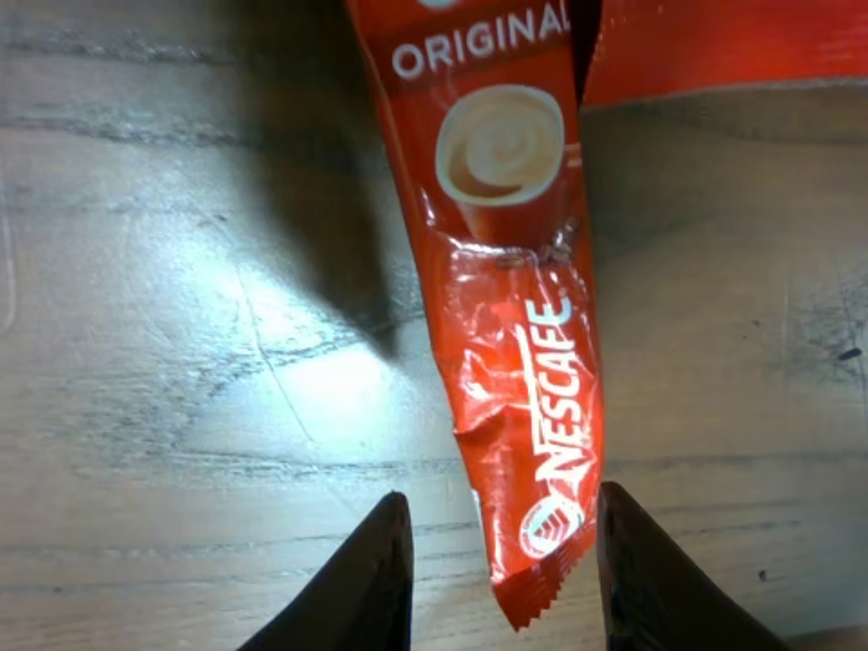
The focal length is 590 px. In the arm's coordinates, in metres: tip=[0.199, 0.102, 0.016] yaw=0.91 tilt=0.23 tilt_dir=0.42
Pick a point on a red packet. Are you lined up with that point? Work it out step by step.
Red packet: at (469, 56)
Where the gripper would land: (483, 515)
Gap right in the image ≈ 0.000 m
Gap up in the image ≈ 0.070 m
Image right, in the arm's axes = (cos(yaw), sin(yaw)) = (cos(0.91), sin(0.91)) = (0.614, 0.790)
Image up, in the arm's axes = (-sin(yaw), cos(yaw)) = (-0.790, 0.614)
Move = gap right × image right + gap up × image up = 0.000 × (0.614, 0.790) + 0.070 × (-0.790, 0.614) = (-0.055, 0.043) m
Target = tip + move = (0.199, 0.102) + (-0.055, 0.043) = (0.144, 0.145) m
Length of the move = √((-0.055)² + 0.043²) = 0.070 m
Lined up (within 0.02 m)? 0.070 ≥ 0.02, so no
